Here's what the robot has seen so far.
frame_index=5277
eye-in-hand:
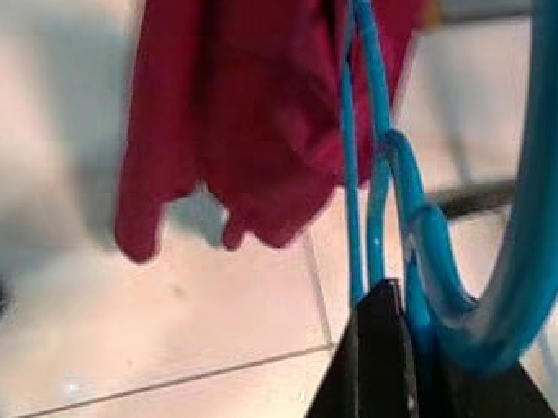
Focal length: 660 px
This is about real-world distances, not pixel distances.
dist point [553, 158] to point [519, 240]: 0.7 cm
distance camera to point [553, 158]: 5.2 cm
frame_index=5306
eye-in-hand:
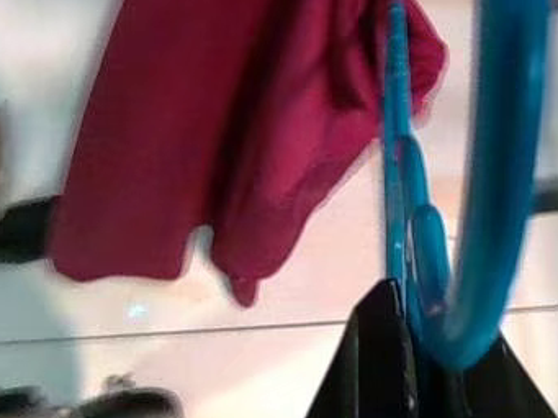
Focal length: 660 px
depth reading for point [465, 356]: 7.3 cm
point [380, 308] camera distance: 8.8 cm
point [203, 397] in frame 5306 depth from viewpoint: 79.4 cm
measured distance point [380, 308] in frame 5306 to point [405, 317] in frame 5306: 0.3 cm
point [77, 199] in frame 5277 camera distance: 84.1 cm
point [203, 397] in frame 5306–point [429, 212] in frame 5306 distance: 73.7 cm
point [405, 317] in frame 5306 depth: 8.7 cm
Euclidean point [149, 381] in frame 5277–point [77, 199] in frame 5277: 23.7 cm
